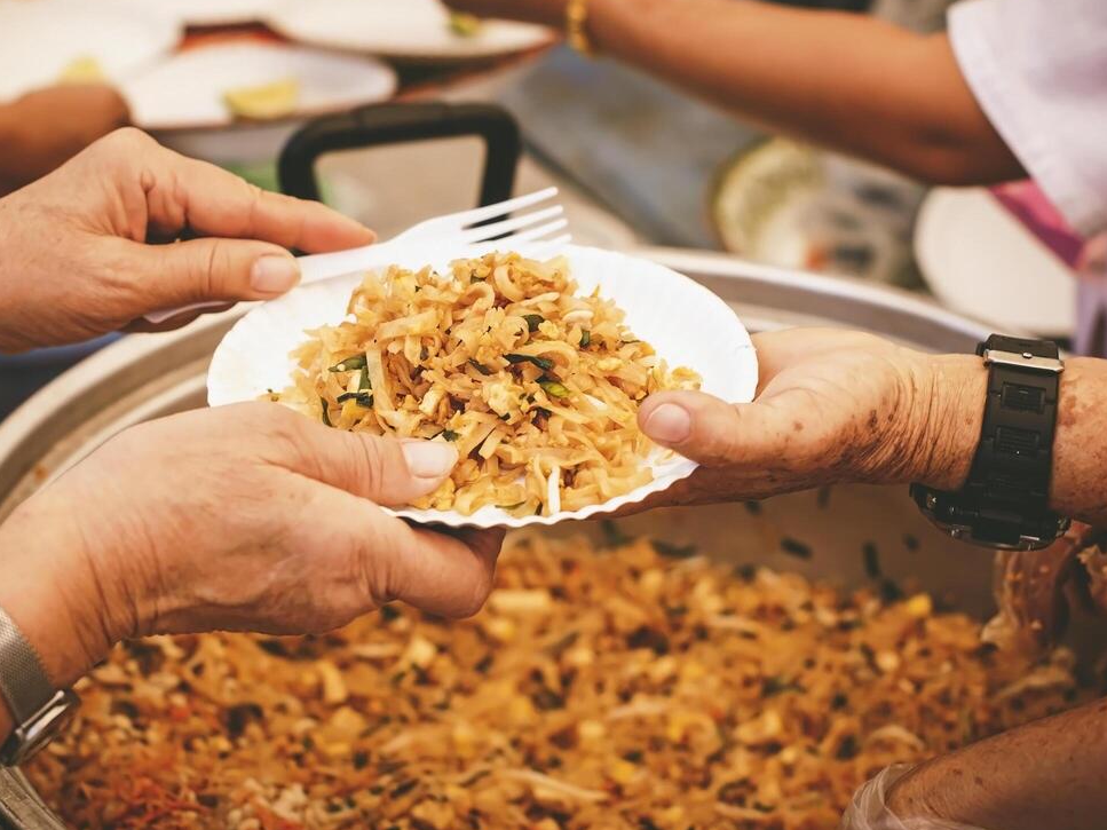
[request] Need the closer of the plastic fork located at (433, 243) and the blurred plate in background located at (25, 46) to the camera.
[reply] the plastic fork
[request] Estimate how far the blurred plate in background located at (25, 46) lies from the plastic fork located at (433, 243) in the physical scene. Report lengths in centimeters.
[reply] 44.3 centimeters
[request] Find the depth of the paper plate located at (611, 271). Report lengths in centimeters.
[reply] 51.9 centimeters
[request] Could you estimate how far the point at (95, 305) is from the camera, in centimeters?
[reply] 47.6 centimeters
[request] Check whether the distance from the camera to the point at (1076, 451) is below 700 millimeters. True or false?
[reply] true
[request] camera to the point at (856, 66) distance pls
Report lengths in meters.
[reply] 0.640 meters
